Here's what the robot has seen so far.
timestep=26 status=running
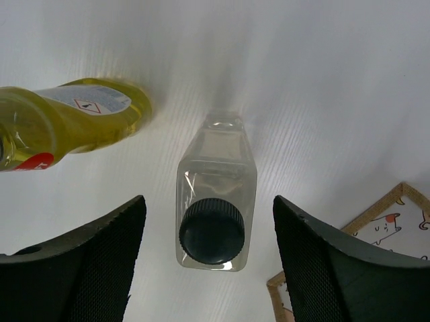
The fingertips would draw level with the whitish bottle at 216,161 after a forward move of 0.015 meters.
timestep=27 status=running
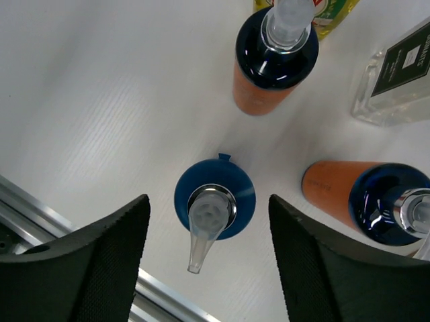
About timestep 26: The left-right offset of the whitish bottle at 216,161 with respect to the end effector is 0.005 meters right.
